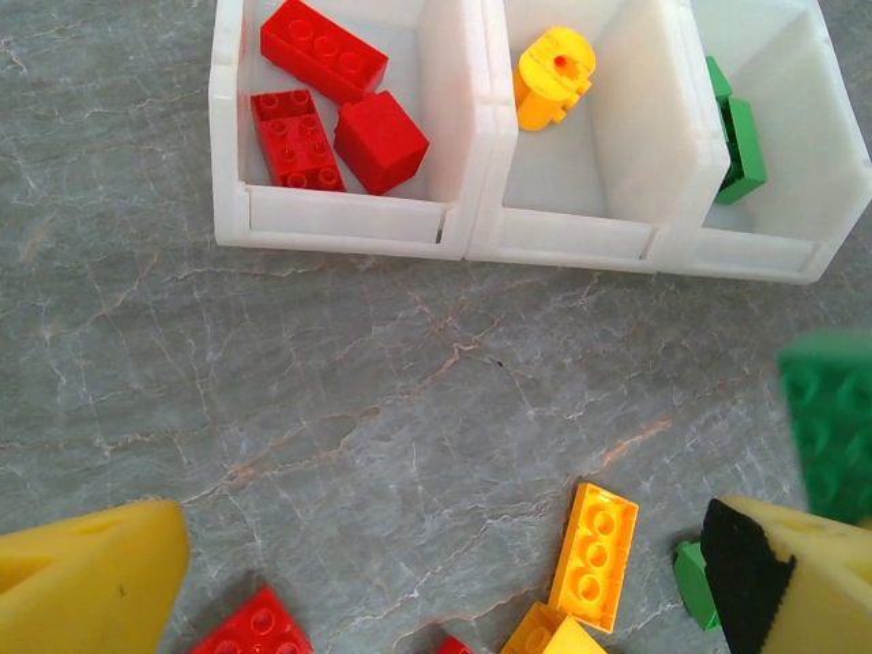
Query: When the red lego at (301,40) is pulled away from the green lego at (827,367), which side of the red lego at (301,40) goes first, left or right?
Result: left
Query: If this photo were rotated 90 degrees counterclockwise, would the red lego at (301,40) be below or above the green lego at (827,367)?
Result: below
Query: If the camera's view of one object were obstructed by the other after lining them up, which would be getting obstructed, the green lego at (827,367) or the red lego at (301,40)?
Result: the red lego
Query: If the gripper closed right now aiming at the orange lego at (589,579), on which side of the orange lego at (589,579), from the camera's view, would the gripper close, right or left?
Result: left
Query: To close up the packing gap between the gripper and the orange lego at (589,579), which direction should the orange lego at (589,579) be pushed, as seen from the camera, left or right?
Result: left
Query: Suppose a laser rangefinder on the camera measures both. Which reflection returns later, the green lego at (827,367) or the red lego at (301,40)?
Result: the red lego
